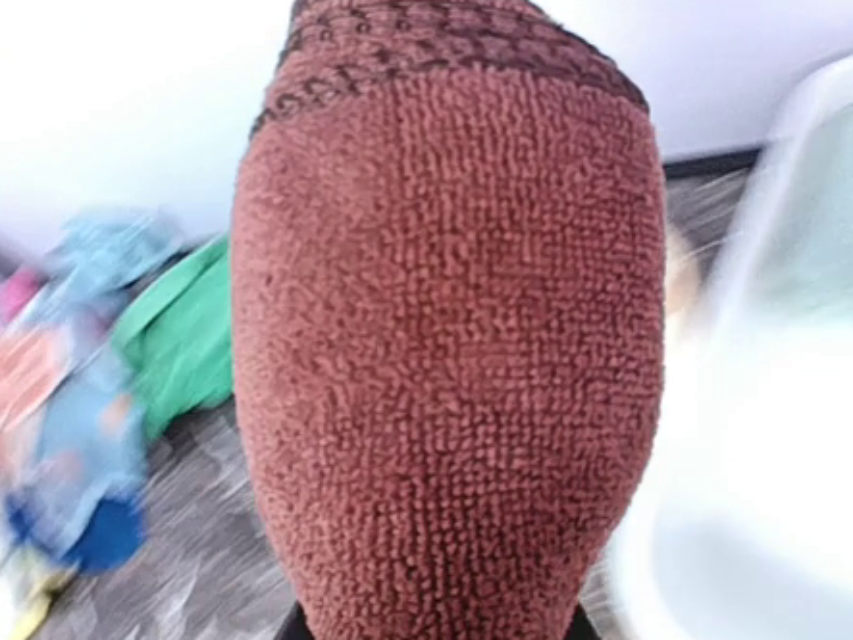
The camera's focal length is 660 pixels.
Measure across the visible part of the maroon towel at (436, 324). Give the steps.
Physical size ≈ 5.1 cm
Opposite edges: (233, 324), (661, 324)
Size in pixels = 661 − 233 = 428 px
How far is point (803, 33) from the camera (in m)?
0.348
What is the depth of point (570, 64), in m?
0.073
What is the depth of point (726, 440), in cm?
33.1
